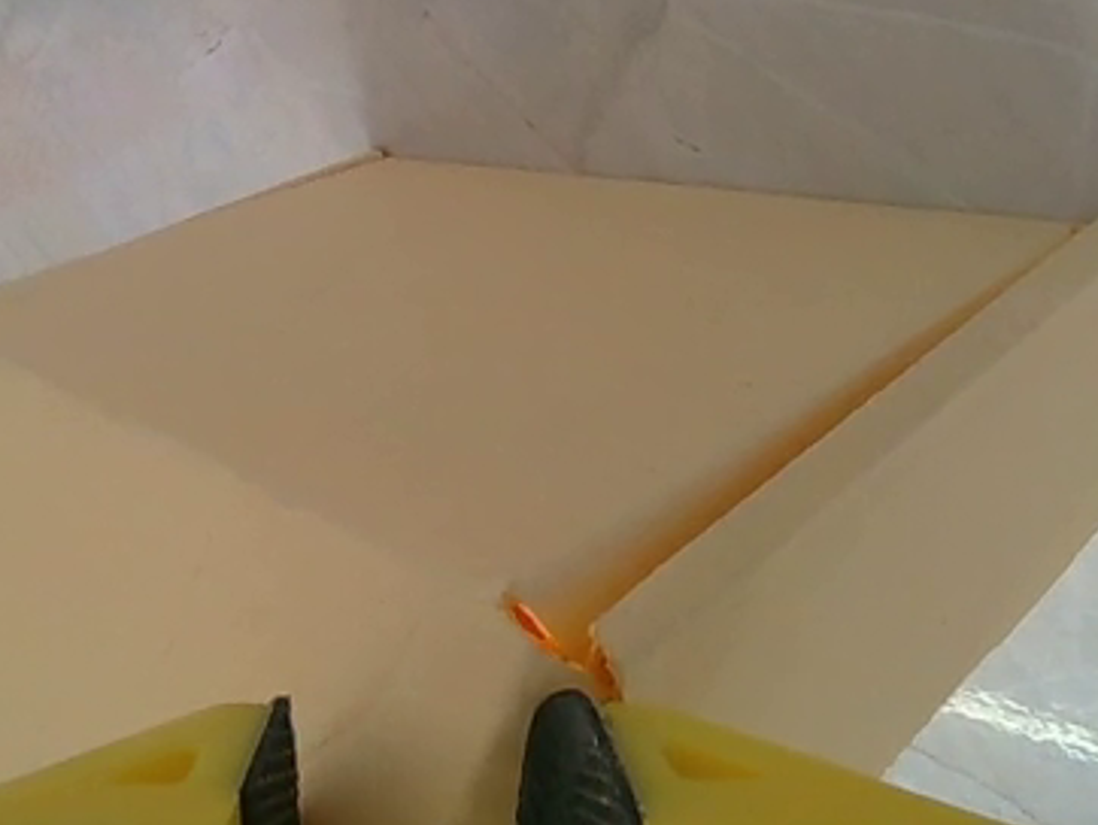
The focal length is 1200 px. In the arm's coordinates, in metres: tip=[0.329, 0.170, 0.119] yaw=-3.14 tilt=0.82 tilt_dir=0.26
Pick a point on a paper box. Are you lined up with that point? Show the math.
Paper box: at (407, 447)
Where the gripper would land if lowered vertically: (550, 657)
Error right in the image ≈ -0.031 m
Error up in the image ≈ -0.005 m (as if seen from straight overhead; perspective puts the point's pixel above the landing spot)
Image right, in the arm's axes = (cos(yaw), sin(yaw)) = (cos(-3.14), sin(-3.14)) = (-1.000, -0.002)
Image up, in the arm's axes = (-sin(yaw), cos(yaw)) = (0.002, -1.000)
Move = error right × image right + error up × image up = -0.031 × (-1.000, -0.002) + (-0.005) × (0.002, -1.000) = (0.031, 0.005) m
Goal = tip + move = (0.329, 0.170) + (0.031, 0.005) = (0.360, 0.175) m
Length of the move = √(0.031² + 0.005²) = 0.031 m
Lined up (within 0.02 m)? 0.031 ≥ 0.02, so no
